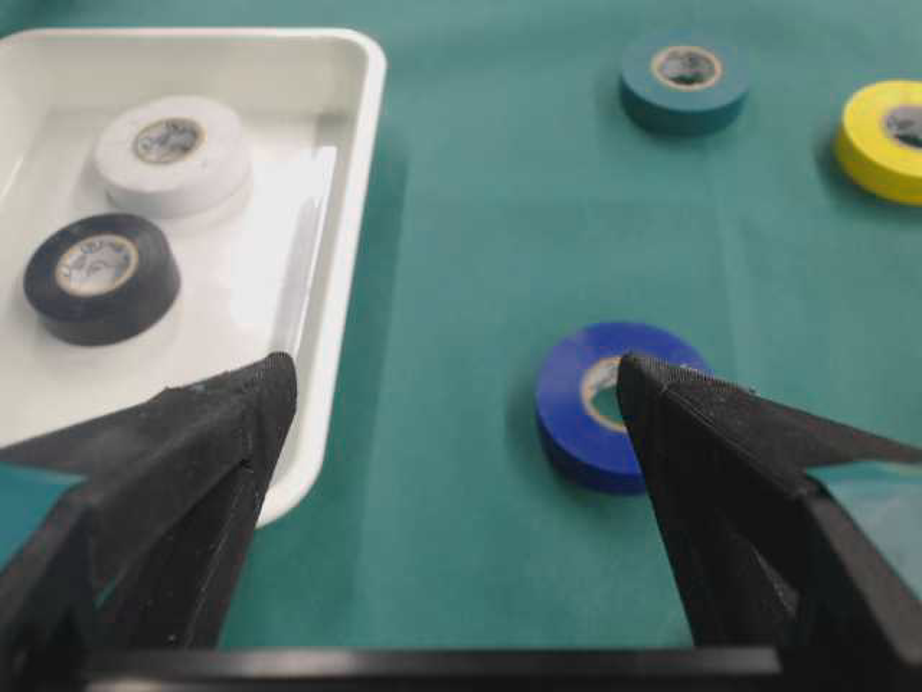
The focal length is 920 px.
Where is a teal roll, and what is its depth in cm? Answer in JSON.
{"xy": [683, 78], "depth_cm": 51.1}
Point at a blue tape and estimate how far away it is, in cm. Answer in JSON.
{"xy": [591, 450], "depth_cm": 36.6}
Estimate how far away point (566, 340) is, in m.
0.40
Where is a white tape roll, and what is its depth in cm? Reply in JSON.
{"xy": [170, 157], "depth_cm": 47.4}
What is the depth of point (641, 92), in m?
0.50
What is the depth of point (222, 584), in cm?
13.2
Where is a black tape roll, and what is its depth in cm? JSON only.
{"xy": [101, 281], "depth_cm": 42.8}
